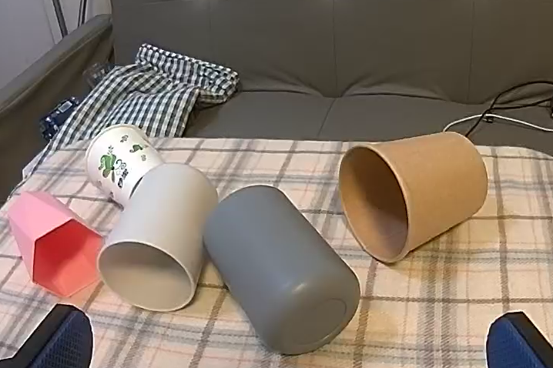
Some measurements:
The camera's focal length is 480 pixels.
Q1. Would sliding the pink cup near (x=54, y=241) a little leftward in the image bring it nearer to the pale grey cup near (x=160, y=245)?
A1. No.

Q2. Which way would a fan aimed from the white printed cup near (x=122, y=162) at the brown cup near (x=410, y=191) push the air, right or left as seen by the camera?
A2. Right.

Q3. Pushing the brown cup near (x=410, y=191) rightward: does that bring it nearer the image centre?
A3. No.

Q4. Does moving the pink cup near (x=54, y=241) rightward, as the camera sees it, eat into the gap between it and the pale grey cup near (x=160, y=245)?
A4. Yes.

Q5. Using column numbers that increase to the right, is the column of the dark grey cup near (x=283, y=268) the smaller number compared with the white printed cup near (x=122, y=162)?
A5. No.

